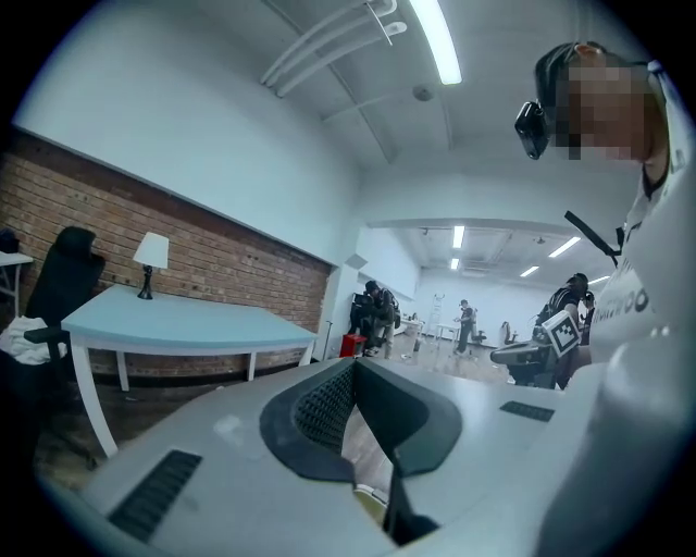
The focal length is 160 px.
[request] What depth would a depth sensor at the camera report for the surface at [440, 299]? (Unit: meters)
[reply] 5.97 meters
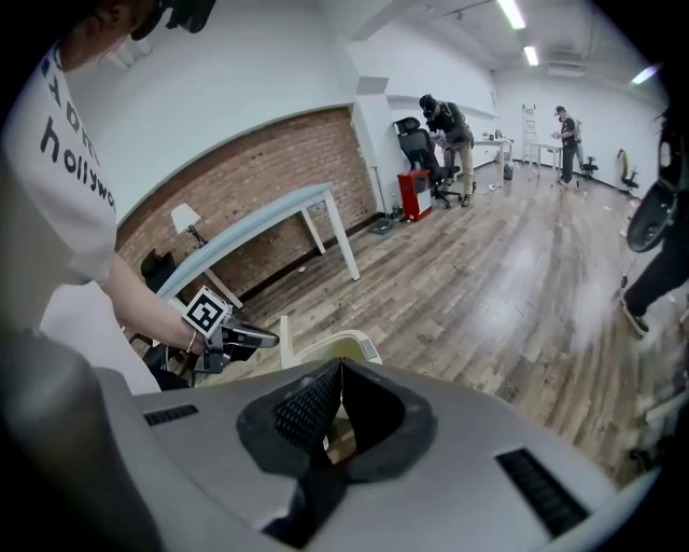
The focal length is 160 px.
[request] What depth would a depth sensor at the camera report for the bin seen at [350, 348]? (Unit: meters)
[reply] 0.52 meters
